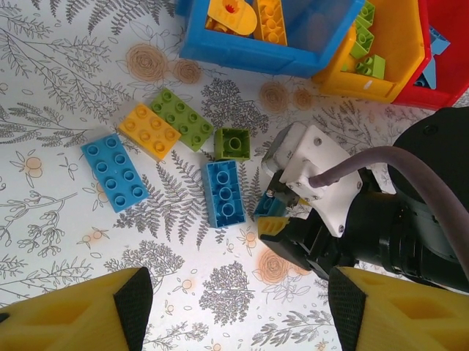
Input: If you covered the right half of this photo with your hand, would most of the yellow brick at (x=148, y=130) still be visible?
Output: yes
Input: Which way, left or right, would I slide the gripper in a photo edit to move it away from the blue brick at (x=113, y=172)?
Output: right
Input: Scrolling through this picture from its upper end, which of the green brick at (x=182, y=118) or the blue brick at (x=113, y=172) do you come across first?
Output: the green brick
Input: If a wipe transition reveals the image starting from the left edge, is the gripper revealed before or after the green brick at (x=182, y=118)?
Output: after
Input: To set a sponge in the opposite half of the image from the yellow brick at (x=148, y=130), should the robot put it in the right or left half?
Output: right
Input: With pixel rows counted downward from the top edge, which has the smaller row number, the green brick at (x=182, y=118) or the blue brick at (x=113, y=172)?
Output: the green brick
